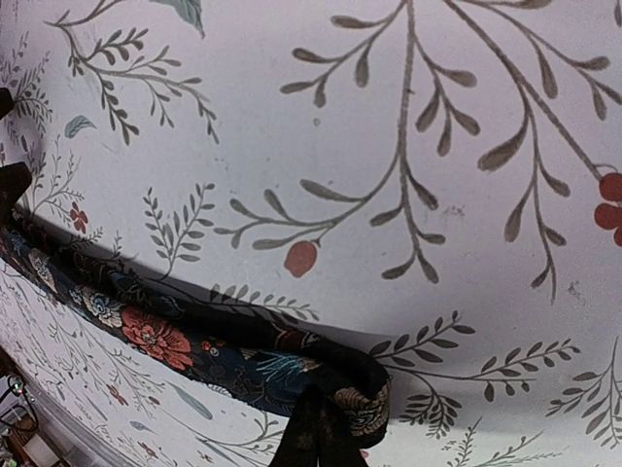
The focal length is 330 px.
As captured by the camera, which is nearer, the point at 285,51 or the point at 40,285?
the point at 285,51

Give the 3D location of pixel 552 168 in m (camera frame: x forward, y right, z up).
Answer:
(0.054, 0.049, 0.013)

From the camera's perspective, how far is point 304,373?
8.1cm

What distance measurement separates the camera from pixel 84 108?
0.313ft

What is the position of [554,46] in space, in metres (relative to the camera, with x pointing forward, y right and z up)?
(0.046, 0.047, 0.036)

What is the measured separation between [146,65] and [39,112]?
0.265ft

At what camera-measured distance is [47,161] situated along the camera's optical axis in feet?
0.378

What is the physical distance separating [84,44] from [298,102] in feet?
0.294

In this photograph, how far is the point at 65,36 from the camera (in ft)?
0.291

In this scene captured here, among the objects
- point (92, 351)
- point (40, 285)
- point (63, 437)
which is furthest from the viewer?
point (63, 437)

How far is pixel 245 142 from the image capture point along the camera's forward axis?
0.253 ft

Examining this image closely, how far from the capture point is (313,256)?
0.265 ft

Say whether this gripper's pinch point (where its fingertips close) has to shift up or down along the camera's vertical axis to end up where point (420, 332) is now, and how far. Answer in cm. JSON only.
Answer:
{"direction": "up", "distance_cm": 2.7}

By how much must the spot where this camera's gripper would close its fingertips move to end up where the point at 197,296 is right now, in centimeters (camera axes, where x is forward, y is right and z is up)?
(0.8, -3.8, 3.1)

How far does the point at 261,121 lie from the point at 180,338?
0.067m

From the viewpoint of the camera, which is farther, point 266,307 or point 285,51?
point 266,307

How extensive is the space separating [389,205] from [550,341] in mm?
54

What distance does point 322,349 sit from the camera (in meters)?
0.087

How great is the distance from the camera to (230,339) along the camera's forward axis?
95 mm

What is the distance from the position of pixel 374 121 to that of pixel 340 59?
0.015 metres

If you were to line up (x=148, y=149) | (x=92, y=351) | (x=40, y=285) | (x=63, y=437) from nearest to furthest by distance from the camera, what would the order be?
(x=148, y=149), (x=40, y=285), (x=92, y=351), (x=63, y=437)

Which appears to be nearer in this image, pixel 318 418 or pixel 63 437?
pixel 318 418

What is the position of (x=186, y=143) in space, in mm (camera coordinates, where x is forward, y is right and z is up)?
(83, -34, 24)

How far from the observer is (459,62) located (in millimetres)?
55

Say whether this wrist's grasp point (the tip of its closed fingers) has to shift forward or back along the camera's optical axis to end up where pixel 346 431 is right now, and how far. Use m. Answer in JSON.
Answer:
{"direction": "back", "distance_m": 0.025}

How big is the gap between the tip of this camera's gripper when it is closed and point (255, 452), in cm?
6.6
